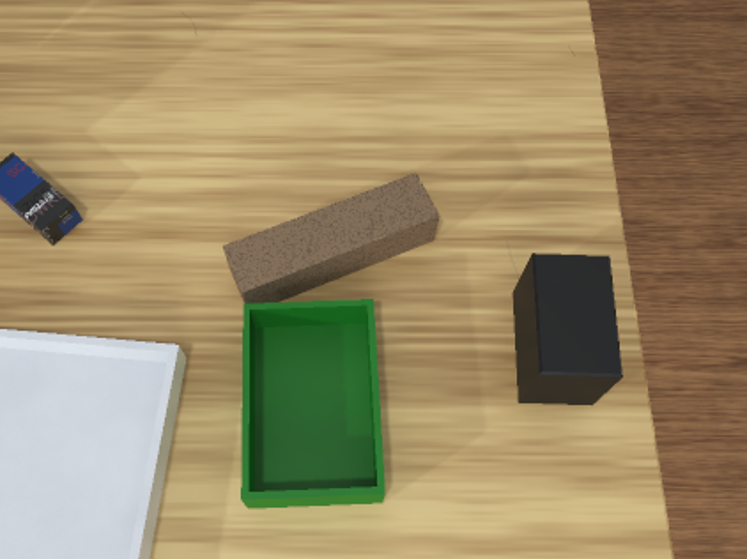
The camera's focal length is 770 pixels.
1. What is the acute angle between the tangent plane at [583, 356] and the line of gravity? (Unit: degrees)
Roughly 90°
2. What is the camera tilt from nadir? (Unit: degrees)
Roughly 25°
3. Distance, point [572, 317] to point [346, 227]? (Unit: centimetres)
Roughly 13.5 centimeters
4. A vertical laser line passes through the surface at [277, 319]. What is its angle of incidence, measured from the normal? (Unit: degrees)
Roughly 88°
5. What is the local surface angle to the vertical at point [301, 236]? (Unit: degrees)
Roughly 90°
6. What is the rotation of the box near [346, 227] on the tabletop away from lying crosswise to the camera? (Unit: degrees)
Roughly 25°
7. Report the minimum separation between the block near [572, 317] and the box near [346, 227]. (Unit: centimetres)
Roughly 5.7 centimeters
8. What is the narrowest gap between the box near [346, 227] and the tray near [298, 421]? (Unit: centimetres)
Roughly 0.6 centimeters
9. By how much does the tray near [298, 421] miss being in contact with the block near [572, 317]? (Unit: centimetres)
Roughly 7.9 centimeters
